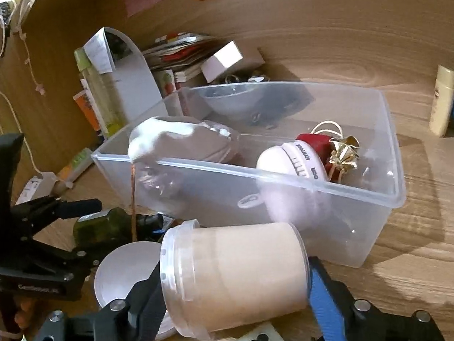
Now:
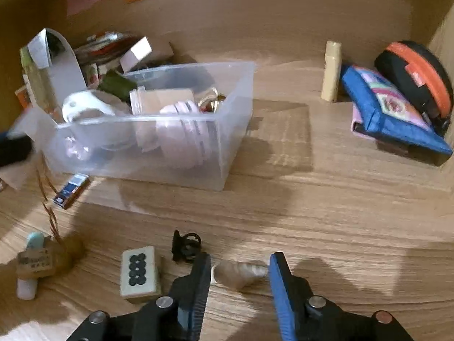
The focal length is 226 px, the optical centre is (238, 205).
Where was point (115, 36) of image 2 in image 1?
[193, 38]
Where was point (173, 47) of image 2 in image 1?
[262, 54]
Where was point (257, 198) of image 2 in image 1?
[396, 279]
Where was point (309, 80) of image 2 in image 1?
[417, 107]
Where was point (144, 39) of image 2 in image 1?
[232, 44]
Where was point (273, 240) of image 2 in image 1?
hidden
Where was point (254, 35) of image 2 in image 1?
[359, 49]
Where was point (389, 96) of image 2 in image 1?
out of view
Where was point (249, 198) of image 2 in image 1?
[388, 279]
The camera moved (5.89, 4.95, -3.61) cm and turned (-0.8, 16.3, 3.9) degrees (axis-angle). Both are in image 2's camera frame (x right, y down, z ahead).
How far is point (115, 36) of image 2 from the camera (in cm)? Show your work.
Match in image 1: (193, 38)
Lens distortion: too large to triangulate
Depth by eye ~ 25.8 cm
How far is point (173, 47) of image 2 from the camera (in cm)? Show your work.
Match in image 1: (262, 54)
Lens distortion: too large to triangulate
Depth by eye ~ 33.4 cm
